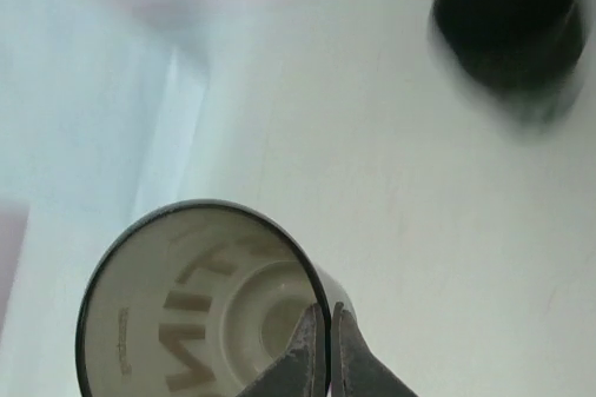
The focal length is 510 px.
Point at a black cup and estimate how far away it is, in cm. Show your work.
Position in the image: (508, 19)
Opposite edges: (451, 52), (581, 52)
Span in the image = 581 - 451 = 130 px
True span ≈ 8.4 cm
Depth = focal length * true span / span in the image = 510 * 8.4 / 130 = 33.0 cm
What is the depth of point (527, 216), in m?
0.41
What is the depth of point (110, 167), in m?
0.53
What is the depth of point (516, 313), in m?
0.40
